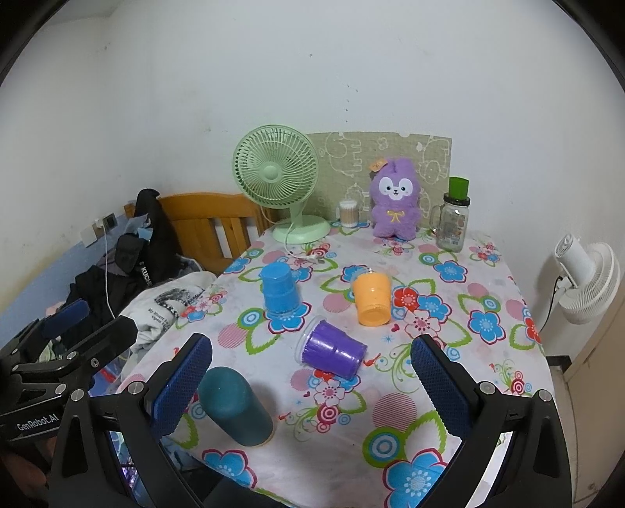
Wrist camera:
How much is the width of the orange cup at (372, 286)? 6.0 cm
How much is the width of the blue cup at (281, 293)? 6.1 cm
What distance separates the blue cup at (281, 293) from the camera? 41.5 cm
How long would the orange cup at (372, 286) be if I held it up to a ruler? 9.4 cm
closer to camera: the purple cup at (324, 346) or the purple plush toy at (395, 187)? The purple cup
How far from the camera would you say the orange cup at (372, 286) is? 38.3 cm
